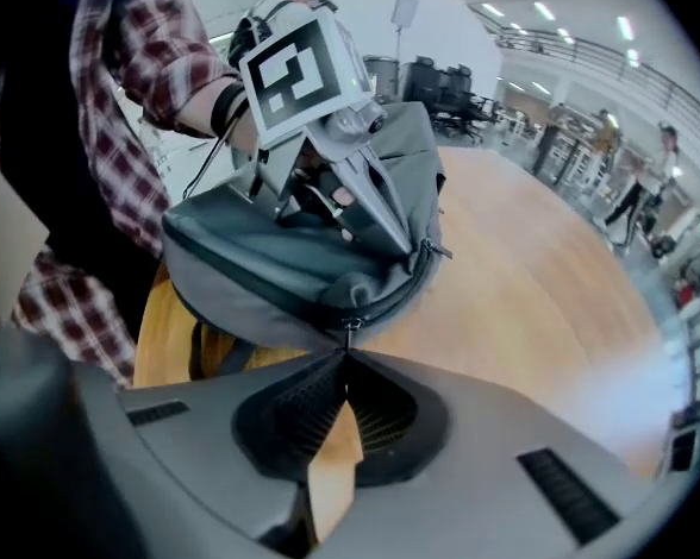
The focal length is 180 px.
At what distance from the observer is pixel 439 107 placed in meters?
1.718

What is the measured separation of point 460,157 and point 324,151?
54.4 centimetres

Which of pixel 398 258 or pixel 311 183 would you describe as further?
pixel 398 258

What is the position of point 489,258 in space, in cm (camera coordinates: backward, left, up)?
(-22.0, -20.1, 2.7)

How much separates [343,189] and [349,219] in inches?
0.89

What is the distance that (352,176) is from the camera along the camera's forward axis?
10.8cm

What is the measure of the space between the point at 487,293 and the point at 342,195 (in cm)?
20.9

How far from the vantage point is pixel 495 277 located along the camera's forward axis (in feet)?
0.672

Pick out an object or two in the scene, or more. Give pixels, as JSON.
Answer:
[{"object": "bag", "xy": [274, 246]}]

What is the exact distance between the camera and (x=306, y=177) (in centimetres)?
12.0

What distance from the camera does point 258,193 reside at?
0.142 metres

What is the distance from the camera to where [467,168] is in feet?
1.221

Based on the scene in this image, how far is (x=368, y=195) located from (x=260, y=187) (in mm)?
98

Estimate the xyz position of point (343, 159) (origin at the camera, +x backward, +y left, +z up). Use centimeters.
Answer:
(-10.3, 0.4, 7.9)

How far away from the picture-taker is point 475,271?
0.212m

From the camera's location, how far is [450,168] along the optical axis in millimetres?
365
